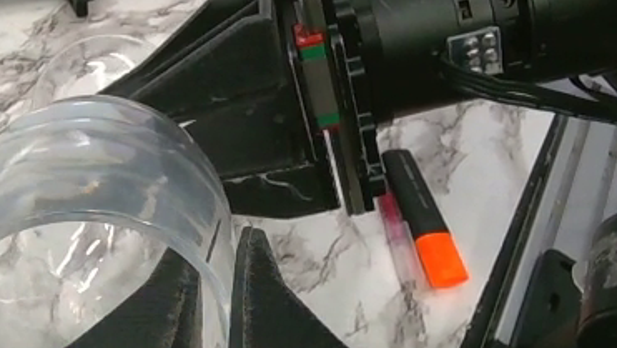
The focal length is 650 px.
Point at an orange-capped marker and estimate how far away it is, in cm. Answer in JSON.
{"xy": [436, 248], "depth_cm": 42.0}
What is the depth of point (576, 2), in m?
0.209
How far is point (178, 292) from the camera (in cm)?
10.4
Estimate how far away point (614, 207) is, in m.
0.509
